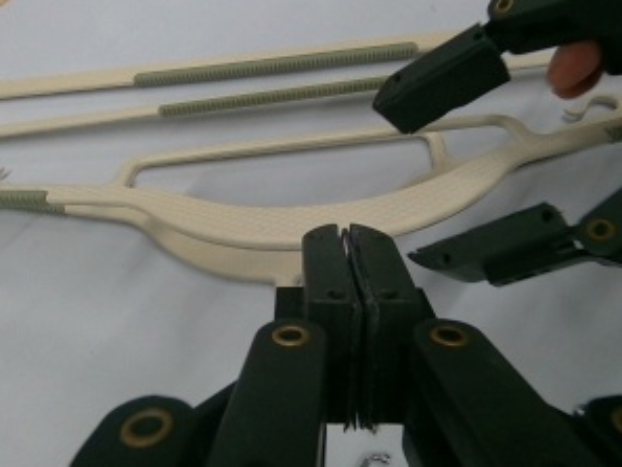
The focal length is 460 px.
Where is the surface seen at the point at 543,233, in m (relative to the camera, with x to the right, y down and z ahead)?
(0.054, 0.000, 0.107)

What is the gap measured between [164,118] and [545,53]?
198mm

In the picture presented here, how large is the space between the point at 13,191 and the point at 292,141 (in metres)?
0.13

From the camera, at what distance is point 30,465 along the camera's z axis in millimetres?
164

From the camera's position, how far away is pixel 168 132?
0.23 metres

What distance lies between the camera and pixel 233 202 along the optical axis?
0.685 ft

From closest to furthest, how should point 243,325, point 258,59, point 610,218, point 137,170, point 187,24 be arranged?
point 610,218 < point 243,325 < point 137,170 < point 258,59 < point 187,24

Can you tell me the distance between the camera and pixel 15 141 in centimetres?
23.1

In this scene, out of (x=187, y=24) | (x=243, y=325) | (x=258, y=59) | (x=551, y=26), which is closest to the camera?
(x=551, y=26)

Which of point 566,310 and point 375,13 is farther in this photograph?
point 375,13

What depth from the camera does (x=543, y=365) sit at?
0.17 m

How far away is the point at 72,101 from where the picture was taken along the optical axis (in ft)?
0.79

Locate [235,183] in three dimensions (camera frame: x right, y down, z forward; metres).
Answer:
(-0.035, -0.024, 0.213)

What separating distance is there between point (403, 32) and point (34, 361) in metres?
0.24

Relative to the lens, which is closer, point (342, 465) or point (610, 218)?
point (610, 218)

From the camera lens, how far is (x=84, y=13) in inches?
10.61

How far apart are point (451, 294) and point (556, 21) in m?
0.10

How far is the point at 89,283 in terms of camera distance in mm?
195

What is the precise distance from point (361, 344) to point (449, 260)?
0.06m

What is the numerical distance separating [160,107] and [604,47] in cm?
19.3

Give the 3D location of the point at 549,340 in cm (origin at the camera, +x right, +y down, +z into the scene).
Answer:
(9.1, 4.1, 17.5)

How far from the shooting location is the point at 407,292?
0.07 meters
